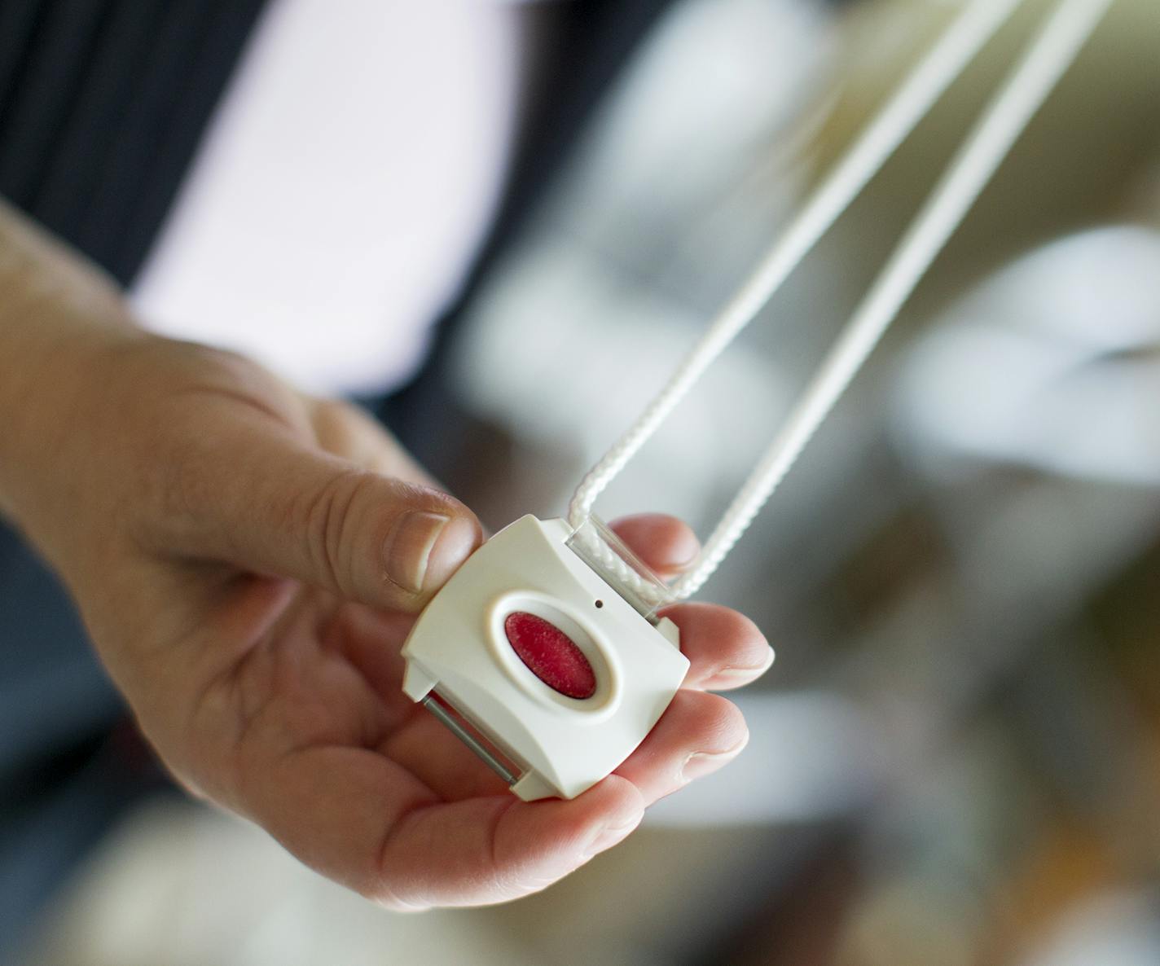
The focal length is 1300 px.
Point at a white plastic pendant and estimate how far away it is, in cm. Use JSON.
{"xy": [542, 662], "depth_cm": 21.3}
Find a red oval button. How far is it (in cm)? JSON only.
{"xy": [550, 654], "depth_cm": 21.4}
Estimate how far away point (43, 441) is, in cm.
29.2
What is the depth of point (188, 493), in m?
0.245
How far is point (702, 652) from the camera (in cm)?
22.6
